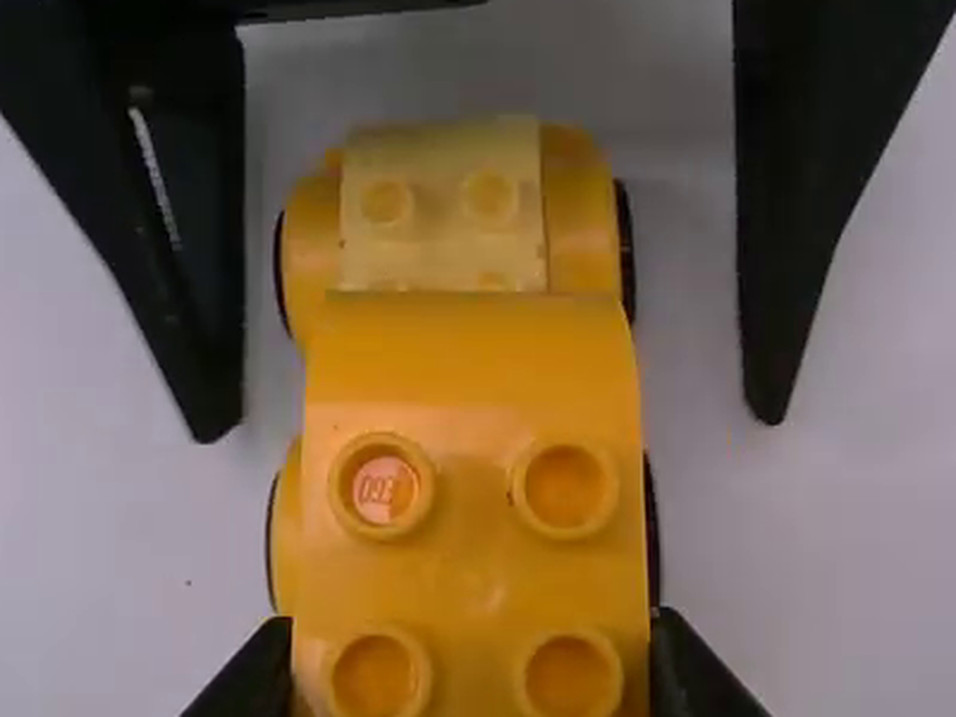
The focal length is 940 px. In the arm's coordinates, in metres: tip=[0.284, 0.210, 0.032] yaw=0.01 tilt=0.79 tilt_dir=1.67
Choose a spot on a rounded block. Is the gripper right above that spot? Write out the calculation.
Rounded block: at (472, 548)
Going straight down, the gripper lands at: (468, 665)
Error right in the picture ≈ 0.002 m
Error up in the picture ≈ 0.010 m
Picture right, in the arm's axes = (cos(yaw), sin(yaw)) = (cos(0.01), sin(0.01)) = (1.000, 0.010)
Picture up, in the arm's axes = (-sin(yaw), cos(yaw)) = (-0.010, 1.000)
Move = error right · picture right + error up · picture up = 0.002 · (1.000, 0.010) + 0.010 · (-0.010, 1.000) = (0.002, 0.010) m
Goal = tip + move = (0.284, 0.210) + (0.002, 0.010) = (0.286, 0.220) m
Distance to move = √(0.002² + 0.010²) = 0.010 m
Lined up (within 0.02 m)? 0.010 < 0.02, so yes
